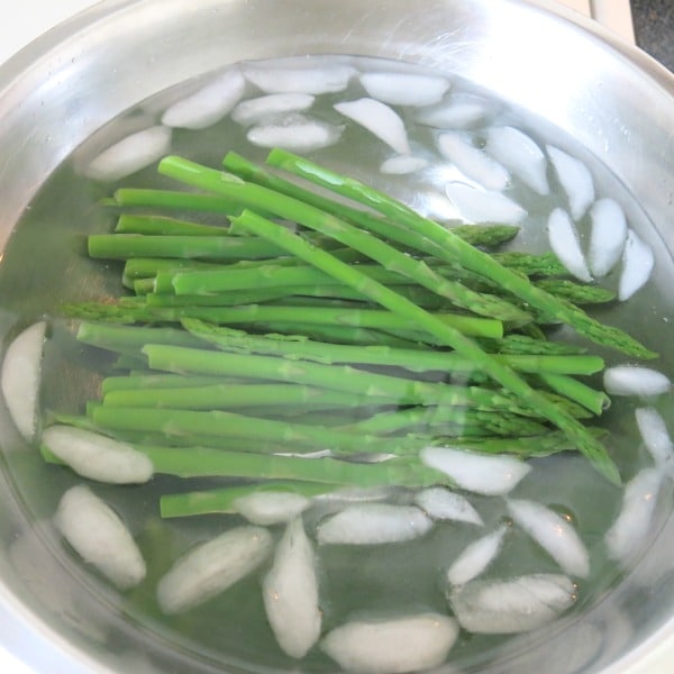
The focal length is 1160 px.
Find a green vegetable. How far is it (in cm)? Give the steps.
Position in the image: (460, 254)
Edge pixels: (274, 149), (655, 355)
Size in pixels = sqrt((655 - 274)**2 + (355 - 149)**2) = 433 px
Physical size ~ 18.1 cm
Depth = focal length * physical size / size in pixels = 1160 * 18.1 / 433 = 48.5 cm
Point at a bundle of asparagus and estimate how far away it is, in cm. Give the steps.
Position in the image: (334, 335)
Edge pixels: (69, 308), (648, 357)
Size in pixels = sqrt((648 - 69)**2 + (357 - 308)**2) = 581 px
Physical size ~ 24.0 cm
Depth = focal length * physical size / size in pixels = 1160 * 24.0 / 581 = 47.9 cm
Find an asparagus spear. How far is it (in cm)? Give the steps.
Position in the image: (279, 316)
Edge pixels: (63, 309), (501, 326)
Size in pixels = sqrt((501 - 63)**2 + (326 - 309)**2) = 438 px
Physical size ~ 18.1 cm
Depth = focal length * physical size / size in pixels = 1160 * 18.1 / 438 = 47.9 cm
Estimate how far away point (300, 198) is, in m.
0.497
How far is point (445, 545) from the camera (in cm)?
47.7
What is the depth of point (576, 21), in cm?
53.1
